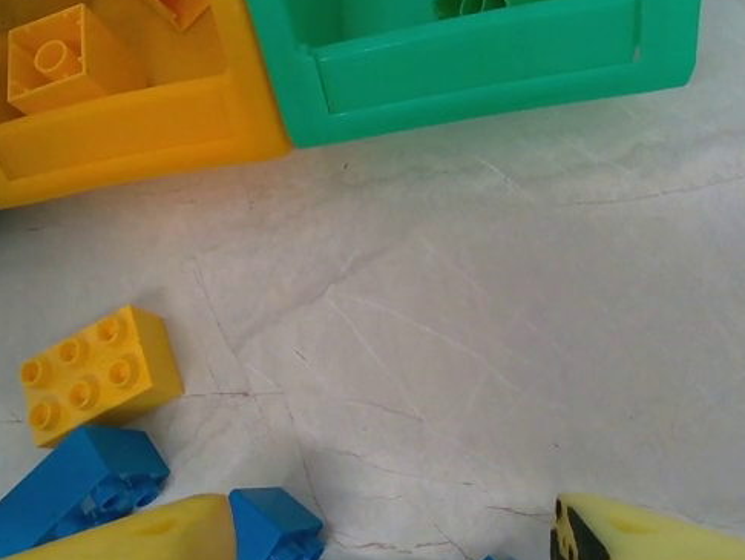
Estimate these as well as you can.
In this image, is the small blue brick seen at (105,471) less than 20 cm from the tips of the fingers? yes
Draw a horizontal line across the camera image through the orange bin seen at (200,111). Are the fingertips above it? no
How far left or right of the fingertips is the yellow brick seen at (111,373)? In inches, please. 4 in left
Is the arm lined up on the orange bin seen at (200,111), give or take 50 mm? no
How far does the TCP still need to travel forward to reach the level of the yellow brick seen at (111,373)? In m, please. 0.10 m
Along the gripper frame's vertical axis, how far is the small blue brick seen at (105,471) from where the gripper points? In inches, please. 2 in down
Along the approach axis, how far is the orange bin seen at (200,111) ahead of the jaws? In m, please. 0.13 m
